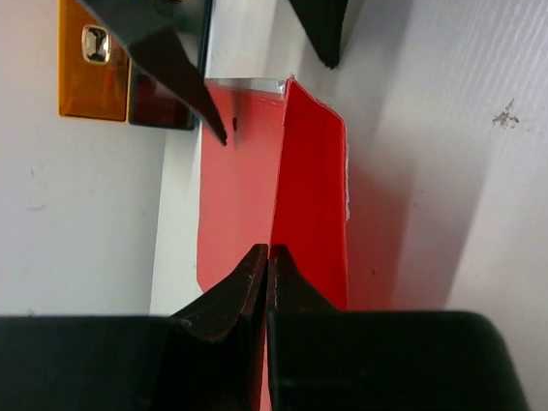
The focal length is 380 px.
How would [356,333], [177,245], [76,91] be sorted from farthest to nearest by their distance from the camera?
1. [177,245]
2. [76,91]
3. [356,333]

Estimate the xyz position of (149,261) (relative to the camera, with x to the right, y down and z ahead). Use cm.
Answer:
(-25.9, 11.7, 79.4)

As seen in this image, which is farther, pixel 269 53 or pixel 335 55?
pixel 269 53

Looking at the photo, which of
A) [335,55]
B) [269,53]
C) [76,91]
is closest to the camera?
[335,55]

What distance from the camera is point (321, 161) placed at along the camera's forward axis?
0.468ft

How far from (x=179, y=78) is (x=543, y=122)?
14.5 centimetres

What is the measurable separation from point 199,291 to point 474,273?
368 mm

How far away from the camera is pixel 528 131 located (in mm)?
132

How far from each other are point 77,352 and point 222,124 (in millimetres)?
183

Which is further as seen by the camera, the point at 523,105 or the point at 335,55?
the point at 335,55

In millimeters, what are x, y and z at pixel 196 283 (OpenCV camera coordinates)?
(-99, 100, 482)

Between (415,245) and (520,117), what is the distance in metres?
0.069

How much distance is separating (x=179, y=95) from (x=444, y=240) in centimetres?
13.6

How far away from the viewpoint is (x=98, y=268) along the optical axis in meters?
0.757

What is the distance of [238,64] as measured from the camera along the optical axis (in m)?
0.373

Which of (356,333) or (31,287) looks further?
(31,287)

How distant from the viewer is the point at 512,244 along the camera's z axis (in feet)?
0.445

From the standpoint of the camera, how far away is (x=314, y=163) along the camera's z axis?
14.1cm

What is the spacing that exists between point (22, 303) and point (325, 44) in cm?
76.8

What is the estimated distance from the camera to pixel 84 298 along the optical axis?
0.768m

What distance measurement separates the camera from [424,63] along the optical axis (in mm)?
174

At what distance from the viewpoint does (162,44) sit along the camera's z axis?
15.6cm

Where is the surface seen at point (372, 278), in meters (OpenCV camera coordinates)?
(0.053, 0.039, 0.201)
